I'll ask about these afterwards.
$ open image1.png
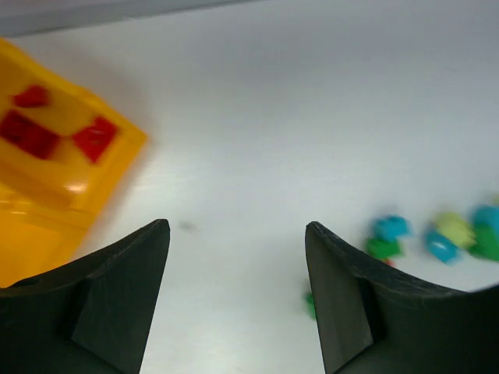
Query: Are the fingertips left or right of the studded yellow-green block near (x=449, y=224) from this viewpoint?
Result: left
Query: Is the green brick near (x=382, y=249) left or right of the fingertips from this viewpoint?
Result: right
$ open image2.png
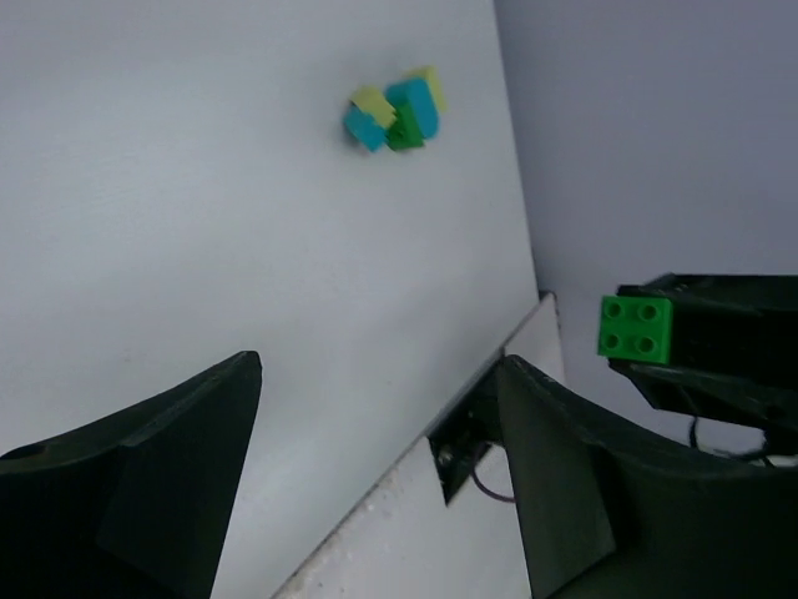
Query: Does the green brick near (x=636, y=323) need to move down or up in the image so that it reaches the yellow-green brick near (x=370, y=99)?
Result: up
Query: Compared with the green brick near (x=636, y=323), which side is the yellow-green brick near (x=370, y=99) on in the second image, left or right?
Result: left
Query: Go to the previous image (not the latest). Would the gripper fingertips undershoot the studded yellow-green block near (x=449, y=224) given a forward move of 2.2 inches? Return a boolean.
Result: true
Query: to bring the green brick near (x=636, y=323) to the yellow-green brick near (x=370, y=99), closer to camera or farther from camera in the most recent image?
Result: farther
